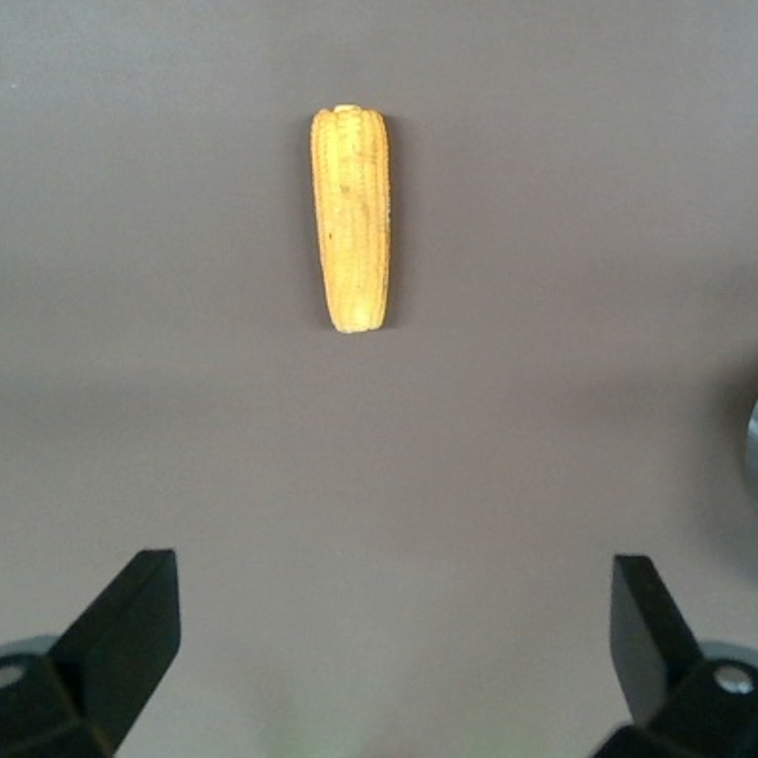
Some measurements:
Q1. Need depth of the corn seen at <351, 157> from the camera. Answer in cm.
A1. 48.2 cm

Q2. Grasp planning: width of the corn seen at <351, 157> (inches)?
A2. 1.9 in

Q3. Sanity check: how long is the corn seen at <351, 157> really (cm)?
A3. 15.2 cm

